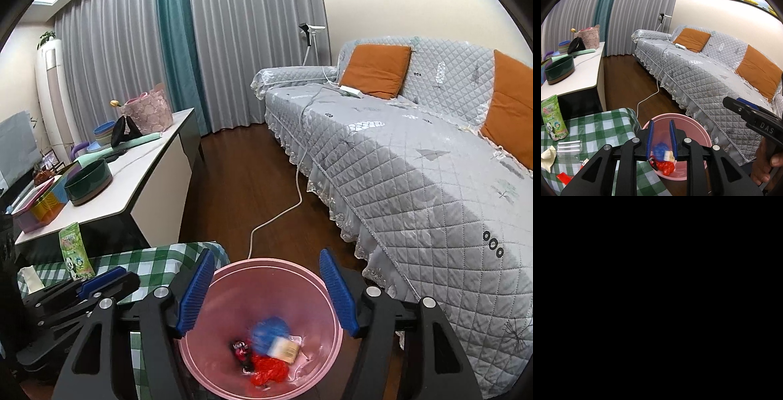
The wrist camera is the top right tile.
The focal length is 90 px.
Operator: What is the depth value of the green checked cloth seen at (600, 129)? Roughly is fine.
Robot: 21 cm
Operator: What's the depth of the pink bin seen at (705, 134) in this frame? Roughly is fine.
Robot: 31 cm
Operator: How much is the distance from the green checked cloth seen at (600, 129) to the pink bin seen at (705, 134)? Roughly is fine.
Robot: 35 cm
